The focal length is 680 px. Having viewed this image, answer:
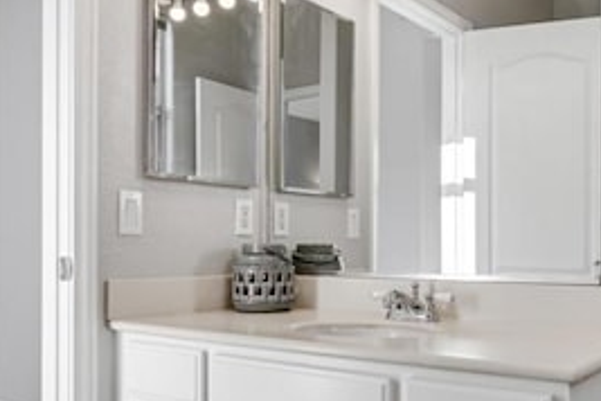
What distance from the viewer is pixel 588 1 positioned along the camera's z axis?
5.13 feet

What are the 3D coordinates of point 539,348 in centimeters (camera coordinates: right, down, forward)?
(45, 28, 121)

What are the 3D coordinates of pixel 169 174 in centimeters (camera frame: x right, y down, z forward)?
(-34, -7, 192)

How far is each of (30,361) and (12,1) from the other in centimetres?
192

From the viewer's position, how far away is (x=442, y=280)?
5.78 ft

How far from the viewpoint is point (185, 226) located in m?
1.96

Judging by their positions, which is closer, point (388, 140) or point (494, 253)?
point (494, 253)

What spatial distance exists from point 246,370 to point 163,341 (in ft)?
0.88

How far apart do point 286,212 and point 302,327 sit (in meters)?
0.69

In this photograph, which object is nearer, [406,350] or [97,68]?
[406,350]

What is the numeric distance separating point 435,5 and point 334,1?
15.4 inches

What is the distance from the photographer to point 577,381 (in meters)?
1.03

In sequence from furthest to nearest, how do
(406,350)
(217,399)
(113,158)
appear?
(113,158), (217,399), (406,350)

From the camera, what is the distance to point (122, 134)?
5.98 feet

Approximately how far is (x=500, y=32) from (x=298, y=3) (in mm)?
753

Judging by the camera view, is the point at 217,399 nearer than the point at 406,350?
No

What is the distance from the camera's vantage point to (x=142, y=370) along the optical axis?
5.50 ft

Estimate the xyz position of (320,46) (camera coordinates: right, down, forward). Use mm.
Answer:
(78, -491, 2225)

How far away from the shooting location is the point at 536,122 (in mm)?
1640

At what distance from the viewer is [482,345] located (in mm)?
1252

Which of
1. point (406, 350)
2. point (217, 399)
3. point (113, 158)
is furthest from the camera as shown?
point (113, 158)

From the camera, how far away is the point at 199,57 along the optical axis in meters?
2.04

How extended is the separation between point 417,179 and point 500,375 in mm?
904
